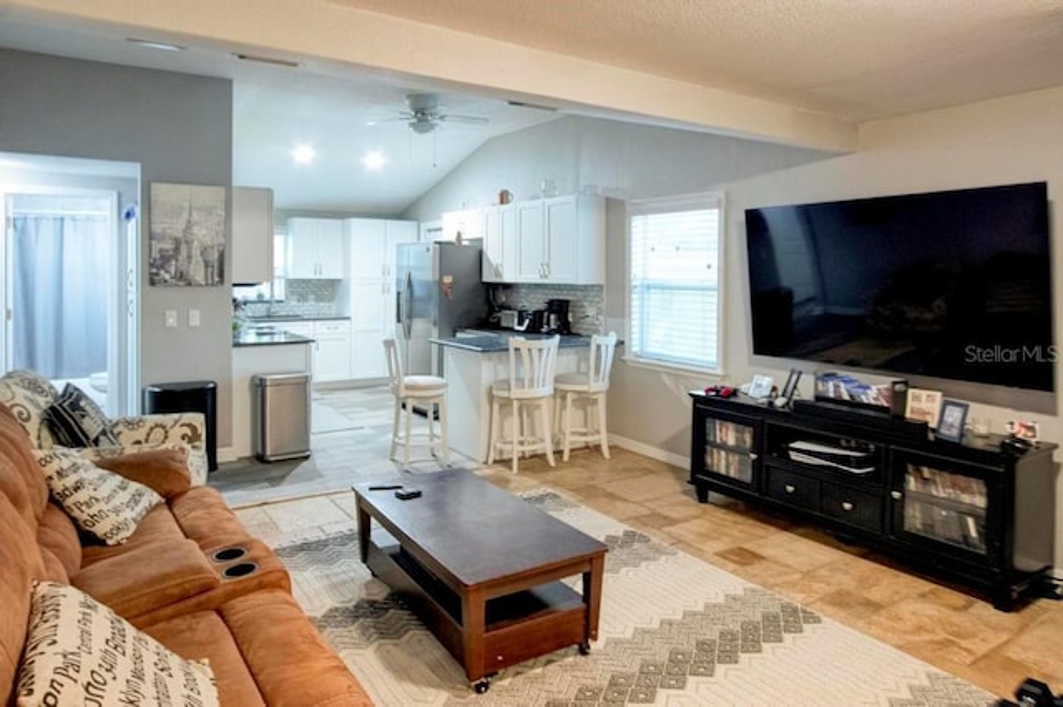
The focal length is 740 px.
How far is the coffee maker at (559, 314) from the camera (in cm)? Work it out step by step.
Edge pixels: (560, 298), (560, 334)
True span ≈ 33.3 cm
Apparent span = 334 - 298 = 36 px
Distance from the camera = focal length · true span / apparent span = 740 · 33.3 / 36 = 684.5 cm
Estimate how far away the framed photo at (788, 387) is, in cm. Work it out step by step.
Edge pixels: (798, 369), (782, 406)
True span ≈ 24.7 cm
Apparent span = √((798 - 782)² + (406 - 369)²) = 40 px
Distance from the camera = focal length · true span / apparent span = 740 · 24.7 / 40 = 456.9 cm
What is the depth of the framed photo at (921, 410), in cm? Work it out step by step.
Edge pixels: (936, 391), (931, 427)
True span ≈ 18.8 cm
Apparent span = √((936 - 931)² + (427 - 391)²) = 36 px
Distance from the camera = focal length · true span / apparent span = 740 · 18.8 / 36 = 386.4 cm
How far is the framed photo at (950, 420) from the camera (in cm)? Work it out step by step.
Edge pixels: (957, 400), (947, 440)
True span ≈ 20.0 cm
Apparent span = √((957 - 947)² + (440 - 400)²) = 41 px
Distance from the camera = focal length · true span / apparent span = 740 · 20.0 / 41 = 361.0 cm
